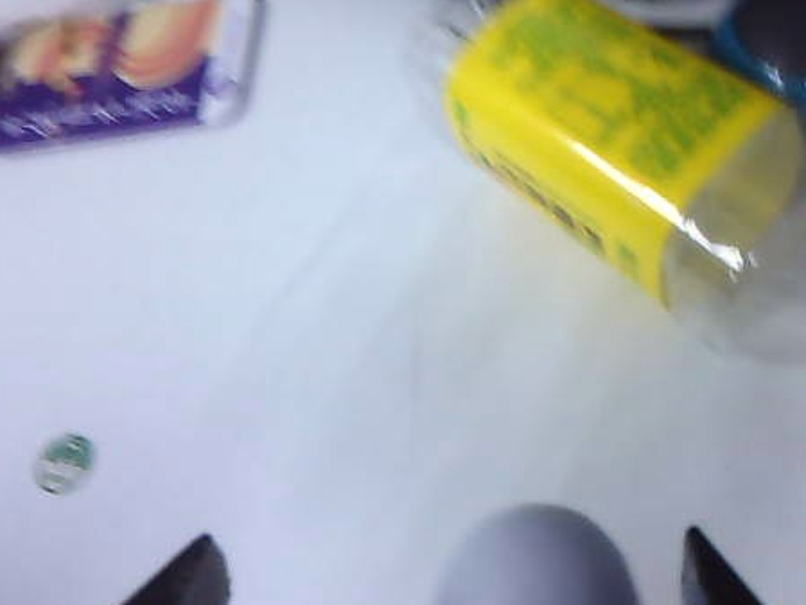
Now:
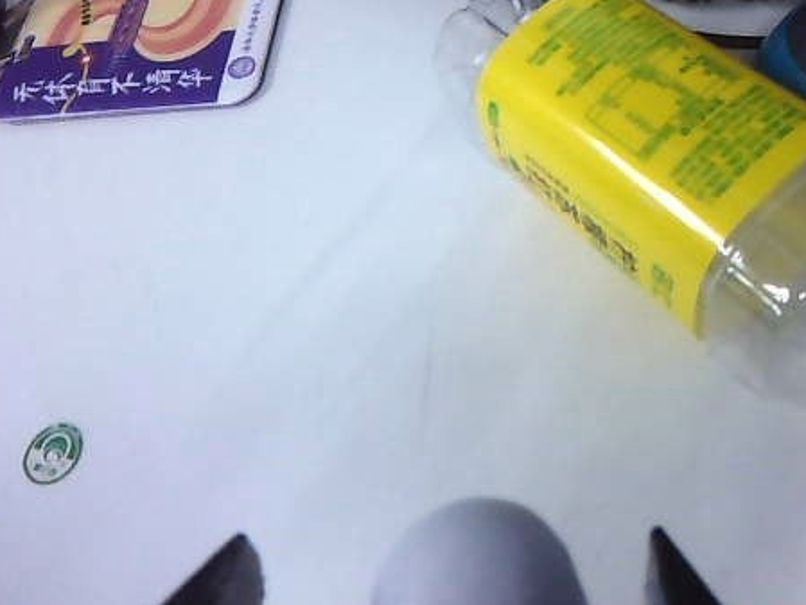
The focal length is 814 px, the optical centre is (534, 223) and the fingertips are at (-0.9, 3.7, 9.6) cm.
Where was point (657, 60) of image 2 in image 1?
[611, 54]
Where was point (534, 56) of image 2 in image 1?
[496, 58]
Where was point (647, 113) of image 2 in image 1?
[603, 104]
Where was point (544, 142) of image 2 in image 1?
[510, 136]
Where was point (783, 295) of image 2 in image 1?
[739, 262]
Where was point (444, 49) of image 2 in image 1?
[412, 57]
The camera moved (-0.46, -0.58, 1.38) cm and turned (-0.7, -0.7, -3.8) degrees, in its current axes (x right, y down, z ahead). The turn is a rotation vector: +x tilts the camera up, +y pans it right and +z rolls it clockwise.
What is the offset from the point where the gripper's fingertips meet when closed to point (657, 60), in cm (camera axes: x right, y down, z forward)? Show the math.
In image 1: (611, 54)
Lens distortion: small
Without the rotation = (611, 54) rotated by (0.7, 0.7, 3.8) degrees = (633, 49)
Parallax in x = 633 − 657 = -24 px
Pixels from centre = 633 − 534 = 99 px
Depth = (focal length × move right − pixels from centre × move ahead) ÷ parallax = (814 × (-0.46) − 99 × 1.38) ÷ (-24) = (-374.44 − 136.62) ÷ (-24) = -511.06 ÷ (-24) = 21.3 cm
Right of the camera = (x − centre x) × depth ÷ focal length = (657 − 534) × 21.3 ÷ 814 = 3.2 cm
Down from the camera = (y − centre y) × depth ÷ focal length = (60 − 223) × 21.3 ÷ 814 = -4.3 cm
Offset = (right, down, depth) − fingertips = (3.2, -4.3, 21.3) − (-0.9, 3.7, 9.6) = (4.1, -8.0, 11.7) cm
Between the fingers? no
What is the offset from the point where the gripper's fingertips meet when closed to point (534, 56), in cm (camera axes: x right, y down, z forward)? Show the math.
In image 1: (496, 58)
Lens distortion: small
Without the rotation = (496, 58) rotated by (0.7, 0.7, 3.8) degrees = (517, 46)
Parallax in x = 517 − 534 = -17 px
Pixels from centre = 517 − 534 = -17 px
Depth = (focal length × move right − pixels from centre × move ahead) ÷ parallax = (814 × (-0.46) − (-17) × 1.38) ÷ (-17) = (-374.44 − (-23.46)) ÷ (-17) = -350.98 ÷ (-17) = 20.6 cm
Right of the camera = (x − centre x) × depth ÷ focal length = (534 − 534) × 20.6 ÷ 814 = 0.0 cm
Down from the camera = (y − centre y) × depth ÷ focal length = (56 − 223) × 20.6 ÷ 814 = -4.2 cm
Offset = (right, down, depth) − fingertips = (0.0, -4.2, 20.6) − (-0.9, 3.7, 9.6) = (0.9, -7.9, 11.0) cm
Between the fingers? no
